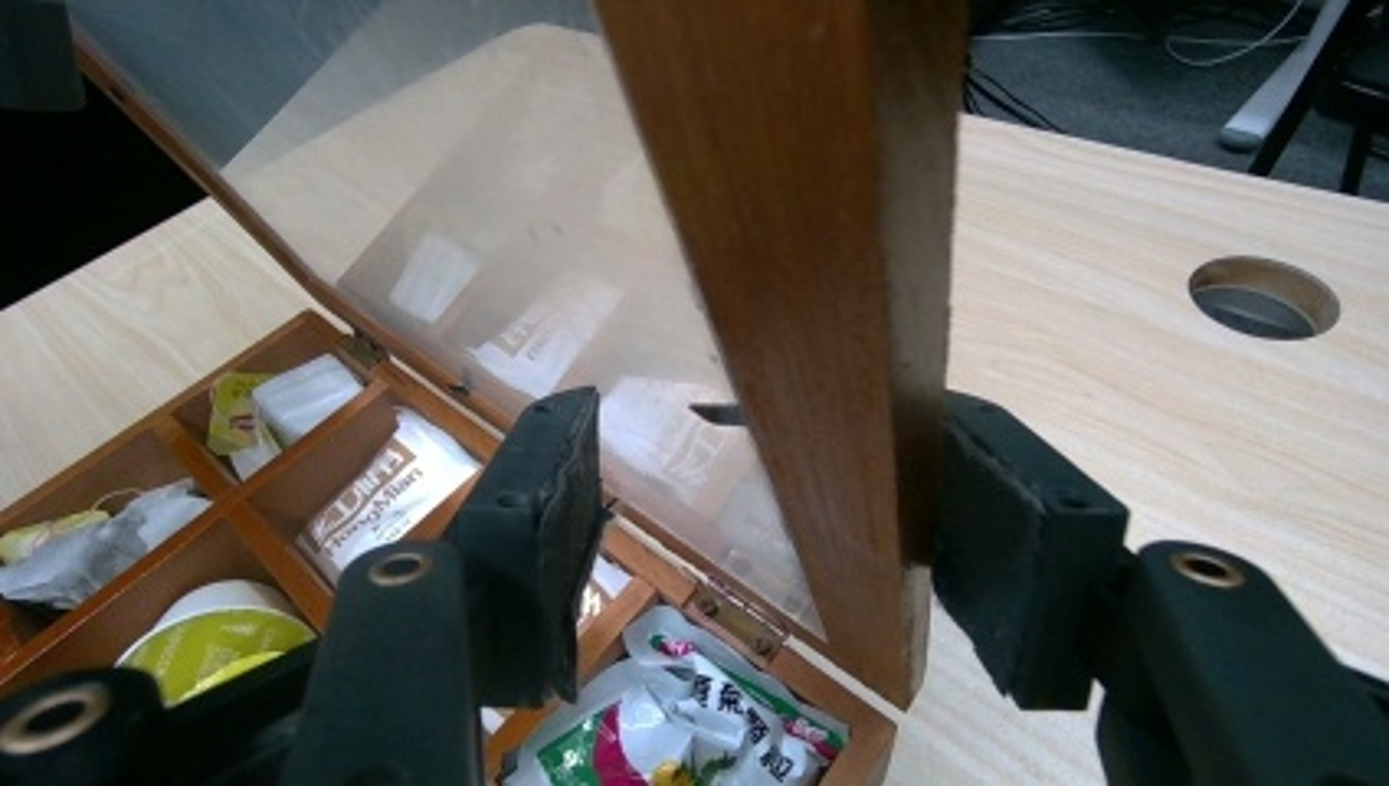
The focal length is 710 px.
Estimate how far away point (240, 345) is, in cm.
35.5
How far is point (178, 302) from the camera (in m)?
0.390
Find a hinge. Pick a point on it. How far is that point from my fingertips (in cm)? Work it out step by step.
Where the fingertips would meet: at (749, 434), depth ≈ 11.2 cm
Hinge: at (732, 614), depth ≈ 17.2 cm
Forward = object depth - fingertip depth = 17.2 - 11.2 = 6.0 cm
Right of the fingertips ≈ 0.1 cm
Down from the fingertips ≈ 4.7 cm
Total distance = √(forward² + right² + down²) = √(6.0² + 0.1² + 4.7²) = 7.6 cm
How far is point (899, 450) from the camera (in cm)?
6.7
